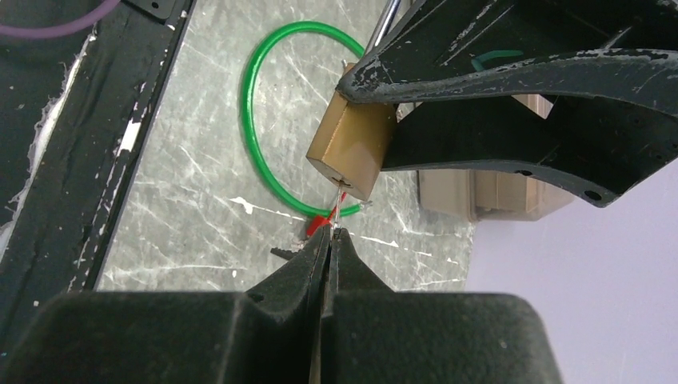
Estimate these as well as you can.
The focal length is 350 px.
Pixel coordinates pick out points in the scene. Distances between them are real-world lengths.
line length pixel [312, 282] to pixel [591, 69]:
0.103m
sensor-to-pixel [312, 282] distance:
0.085m
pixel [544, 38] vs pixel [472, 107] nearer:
pixel [544, 38]
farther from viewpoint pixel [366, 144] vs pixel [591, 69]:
pixel [366, 144]
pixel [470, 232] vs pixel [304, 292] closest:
pixel [304, 292]
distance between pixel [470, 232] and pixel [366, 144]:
0.707m
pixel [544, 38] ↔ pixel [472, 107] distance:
0.064m
